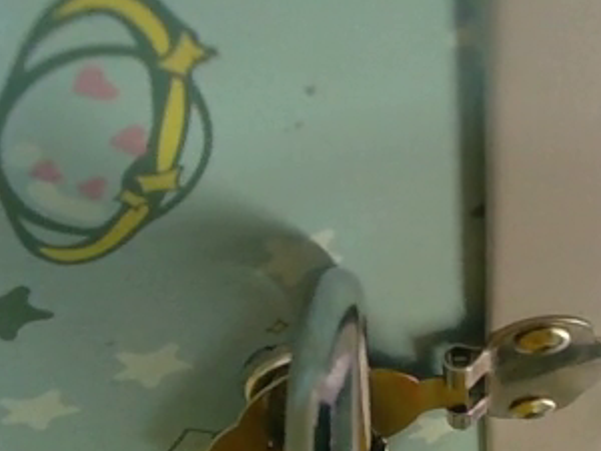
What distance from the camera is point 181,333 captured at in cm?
7.5

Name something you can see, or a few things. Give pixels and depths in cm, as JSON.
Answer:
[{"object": "padlock", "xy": [327, 411], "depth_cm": 6.1}]

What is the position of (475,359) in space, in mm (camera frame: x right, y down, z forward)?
(18, 13, 78)

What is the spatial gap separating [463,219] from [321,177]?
0.52 inches

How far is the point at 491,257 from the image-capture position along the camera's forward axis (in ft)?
0.226

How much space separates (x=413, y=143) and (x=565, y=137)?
0.46 inches

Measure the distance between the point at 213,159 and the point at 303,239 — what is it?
12 mm

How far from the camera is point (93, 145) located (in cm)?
5.9

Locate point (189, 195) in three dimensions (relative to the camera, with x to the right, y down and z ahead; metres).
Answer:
(-0.009, -0.002, 0.063)

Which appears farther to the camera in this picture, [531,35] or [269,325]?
[269,325]

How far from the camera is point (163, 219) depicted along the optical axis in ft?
0.212

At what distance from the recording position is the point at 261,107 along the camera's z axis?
0.058 meters

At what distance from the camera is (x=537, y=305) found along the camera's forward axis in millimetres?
73

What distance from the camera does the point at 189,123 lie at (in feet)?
0.192

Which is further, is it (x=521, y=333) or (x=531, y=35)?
(x=521, y=333)

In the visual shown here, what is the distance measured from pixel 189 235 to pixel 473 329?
3.0 centimetres

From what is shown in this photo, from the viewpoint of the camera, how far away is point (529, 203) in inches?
2.52
